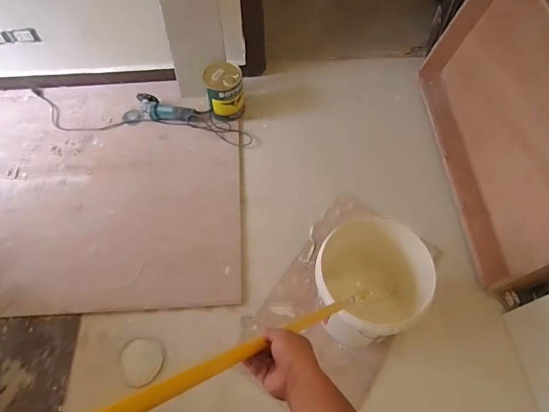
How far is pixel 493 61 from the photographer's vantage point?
5.195ft

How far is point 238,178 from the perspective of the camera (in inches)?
64.73

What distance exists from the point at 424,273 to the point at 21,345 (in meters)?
1.262

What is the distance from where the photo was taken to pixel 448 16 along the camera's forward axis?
5.641ft

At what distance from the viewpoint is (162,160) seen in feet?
5.540

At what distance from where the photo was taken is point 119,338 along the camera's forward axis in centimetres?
135.7

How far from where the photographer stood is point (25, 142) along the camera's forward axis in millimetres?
1715

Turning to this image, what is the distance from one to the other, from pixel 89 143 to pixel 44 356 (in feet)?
2.760

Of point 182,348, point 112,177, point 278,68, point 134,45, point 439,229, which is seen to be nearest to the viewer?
point 182,348

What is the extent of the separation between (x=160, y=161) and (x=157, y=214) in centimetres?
24.4

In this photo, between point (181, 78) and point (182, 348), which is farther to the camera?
point (181, 78)

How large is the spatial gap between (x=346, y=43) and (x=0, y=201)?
5.687 feet

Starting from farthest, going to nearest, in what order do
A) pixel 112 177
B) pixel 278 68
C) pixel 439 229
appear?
pixel 278 68 > pixel 112 177 > pixel 439 229

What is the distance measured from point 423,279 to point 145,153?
117.9 cm

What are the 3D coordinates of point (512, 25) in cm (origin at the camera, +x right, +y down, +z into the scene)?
(86.3, -65.7, 148.0)

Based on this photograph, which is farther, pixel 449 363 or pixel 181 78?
pixel 181 78

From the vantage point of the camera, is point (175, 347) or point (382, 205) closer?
point (175, 347)

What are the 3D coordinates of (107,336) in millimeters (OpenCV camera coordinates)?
(-545, 420, 1360)

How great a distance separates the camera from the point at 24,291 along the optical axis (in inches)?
55.94

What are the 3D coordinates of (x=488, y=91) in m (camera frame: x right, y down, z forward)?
(0.837, -0.453, 1.612)

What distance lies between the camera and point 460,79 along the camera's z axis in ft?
5.808

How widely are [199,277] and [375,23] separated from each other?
1.508 meters

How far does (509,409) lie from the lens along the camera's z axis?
4.248 ft
